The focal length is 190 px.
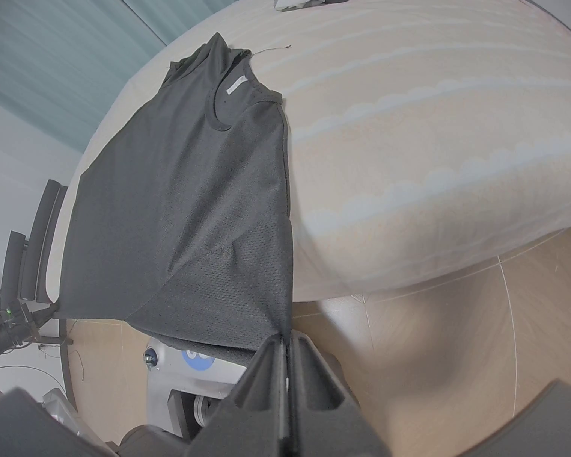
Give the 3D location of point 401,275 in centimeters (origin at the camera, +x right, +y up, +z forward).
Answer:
(10.3, -4.1, 15.5)

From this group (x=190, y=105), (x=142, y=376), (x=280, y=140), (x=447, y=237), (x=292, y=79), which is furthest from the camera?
(x=142, y=376)

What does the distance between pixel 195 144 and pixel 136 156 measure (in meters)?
0.15

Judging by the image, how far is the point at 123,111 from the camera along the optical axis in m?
0.49

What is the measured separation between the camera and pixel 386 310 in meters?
0.44

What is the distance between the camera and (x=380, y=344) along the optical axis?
0.41 m

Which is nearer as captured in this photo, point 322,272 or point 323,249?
point 323,249

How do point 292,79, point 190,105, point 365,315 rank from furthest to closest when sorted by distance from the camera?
point 365,315
point 190,105
point 292,79

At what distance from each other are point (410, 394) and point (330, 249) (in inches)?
20.64

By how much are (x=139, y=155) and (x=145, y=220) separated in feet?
0.43

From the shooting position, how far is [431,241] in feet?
0.39

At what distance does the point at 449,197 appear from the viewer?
0.10m

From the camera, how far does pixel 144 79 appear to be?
55.5 centimetres

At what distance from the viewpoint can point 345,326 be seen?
1.519ft

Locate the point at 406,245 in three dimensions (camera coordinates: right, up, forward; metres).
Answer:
(0.085, -0.012, 0.124)

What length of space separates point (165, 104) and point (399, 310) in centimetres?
66.8

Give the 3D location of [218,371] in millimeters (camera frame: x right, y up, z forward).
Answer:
(-116, -247, 279)

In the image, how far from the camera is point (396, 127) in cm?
12.2

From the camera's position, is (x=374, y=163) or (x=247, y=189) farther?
(x=247, y=189)

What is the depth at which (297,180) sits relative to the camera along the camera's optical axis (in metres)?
0.14

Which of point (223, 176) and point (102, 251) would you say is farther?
point (102, 251)

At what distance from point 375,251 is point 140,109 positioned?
19.88 inches

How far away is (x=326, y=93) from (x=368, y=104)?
4.4 cm
